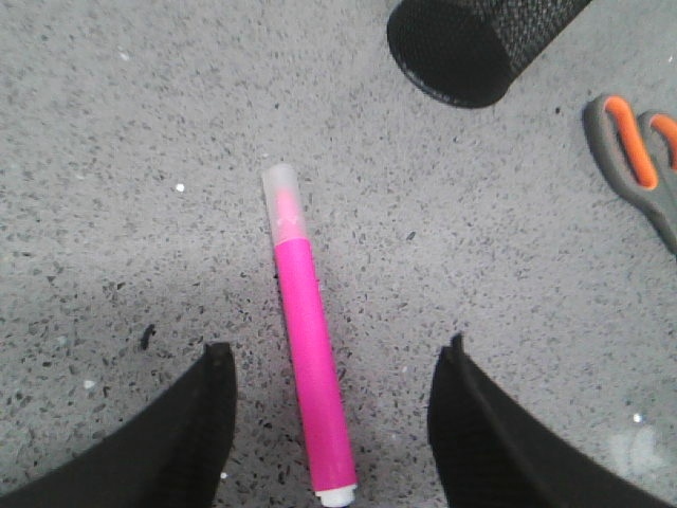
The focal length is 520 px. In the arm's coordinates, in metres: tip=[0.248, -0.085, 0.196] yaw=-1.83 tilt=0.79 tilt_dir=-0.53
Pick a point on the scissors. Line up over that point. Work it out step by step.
Scissors: pixel (642, 175)
Where the gripper would land: (265, 409)
Error right in the picture ≈ 0.213 m
Error up in the picture ≈ 0.139 m
Picture right, in the arm's axes = (cos(yaw), sin(yaw)) = (cos(-1.83), sin(-1.83)) = (-0.256, -0.967)
Picture up, in the arm's axes = (-sin(yaw), cos(yaw)) = (0.967, -0.256)
Move = error right × picture right + error up × picture up = 0.213 × (-0.256, -0.967) + 0.139 × (0.967, -0.256) = (0.080, -0.242) m
Target = tip + move = (0.248, -0.085) + (0.080, -0.242) = (0.328, -0.327) m
Distance to move = √(0.080² + (-0.242)²) = 0.255 m
Lined up before the move (within 0.02 m)? 0.255 ≥ 0.02, so no
